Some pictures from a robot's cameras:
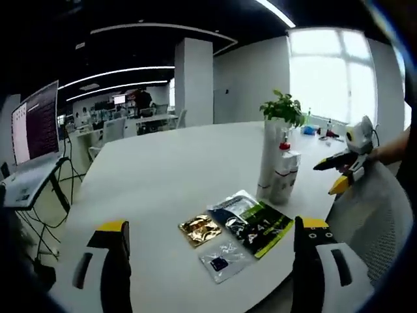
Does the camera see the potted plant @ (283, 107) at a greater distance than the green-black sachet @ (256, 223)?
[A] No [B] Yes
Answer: B
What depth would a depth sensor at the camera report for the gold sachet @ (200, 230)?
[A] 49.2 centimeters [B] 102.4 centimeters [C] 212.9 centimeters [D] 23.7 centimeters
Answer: D
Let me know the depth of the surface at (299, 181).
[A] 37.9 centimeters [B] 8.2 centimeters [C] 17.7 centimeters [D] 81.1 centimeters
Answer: A
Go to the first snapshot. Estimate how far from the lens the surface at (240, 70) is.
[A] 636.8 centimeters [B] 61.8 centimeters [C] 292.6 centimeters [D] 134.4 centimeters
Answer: C
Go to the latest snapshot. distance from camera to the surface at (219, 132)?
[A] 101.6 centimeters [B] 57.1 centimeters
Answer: A
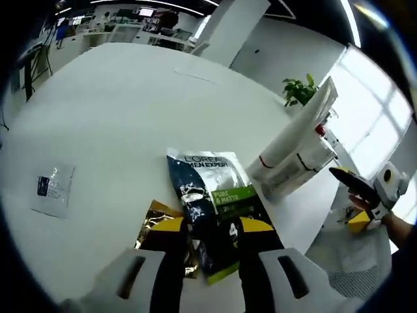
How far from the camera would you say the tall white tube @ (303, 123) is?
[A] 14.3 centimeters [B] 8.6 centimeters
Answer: A
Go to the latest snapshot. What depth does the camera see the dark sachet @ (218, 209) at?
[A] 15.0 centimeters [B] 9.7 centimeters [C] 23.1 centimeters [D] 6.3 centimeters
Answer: A
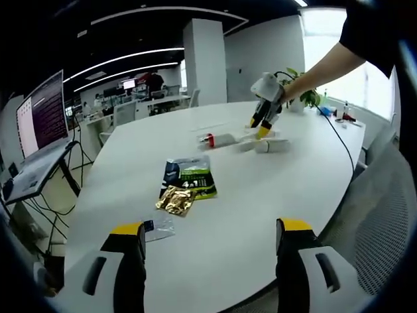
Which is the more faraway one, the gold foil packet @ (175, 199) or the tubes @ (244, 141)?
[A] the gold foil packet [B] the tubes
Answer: B
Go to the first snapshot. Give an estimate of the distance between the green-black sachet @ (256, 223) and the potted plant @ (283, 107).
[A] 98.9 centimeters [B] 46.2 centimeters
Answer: A
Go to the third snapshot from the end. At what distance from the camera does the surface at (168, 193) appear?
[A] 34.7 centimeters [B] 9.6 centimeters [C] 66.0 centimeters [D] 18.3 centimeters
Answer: A
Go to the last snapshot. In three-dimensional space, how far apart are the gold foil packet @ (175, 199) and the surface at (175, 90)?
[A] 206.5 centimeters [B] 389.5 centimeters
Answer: B
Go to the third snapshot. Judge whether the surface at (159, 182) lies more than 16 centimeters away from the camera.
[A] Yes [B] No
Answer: A
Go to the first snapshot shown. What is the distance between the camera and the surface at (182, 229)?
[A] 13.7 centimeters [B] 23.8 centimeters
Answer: B
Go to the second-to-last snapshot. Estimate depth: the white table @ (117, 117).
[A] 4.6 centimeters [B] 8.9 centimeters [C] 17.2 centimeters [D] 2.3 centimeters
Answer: C
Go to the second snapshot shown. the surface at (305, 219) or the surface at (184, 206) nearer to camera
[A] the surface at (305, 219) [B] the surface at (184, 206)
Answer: B
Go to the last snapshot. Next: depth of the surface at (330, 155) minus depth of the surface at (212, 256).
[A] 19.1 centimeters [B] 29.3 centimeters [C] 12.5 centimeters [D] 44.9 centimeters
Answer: A
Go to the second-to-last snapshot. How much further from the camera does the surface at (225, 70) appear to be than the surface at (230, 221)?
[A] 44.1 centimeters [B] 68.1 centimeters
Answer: B
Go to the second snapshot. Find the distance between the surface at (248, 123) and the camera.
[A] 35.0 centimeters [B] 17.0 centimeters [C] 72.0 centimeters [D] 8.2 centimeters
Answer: A
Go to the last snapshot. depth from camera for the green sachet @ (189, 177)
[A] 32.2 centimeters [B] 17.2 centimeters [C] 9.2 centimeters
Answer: A
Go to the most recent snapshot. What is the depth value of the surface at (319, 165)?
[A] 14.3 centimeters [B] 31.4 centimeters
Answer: B
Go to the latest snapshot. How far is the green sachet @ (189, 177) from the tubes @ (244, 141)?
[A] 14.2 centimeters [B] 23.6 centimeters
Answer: B
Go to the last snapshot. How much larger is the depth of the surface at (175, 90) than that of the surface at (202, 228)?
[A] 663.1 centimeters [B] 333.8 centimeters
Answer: B
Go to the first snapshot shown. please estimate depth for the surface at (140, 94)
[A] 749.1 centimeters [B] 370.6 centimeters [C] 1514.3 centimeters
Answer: B
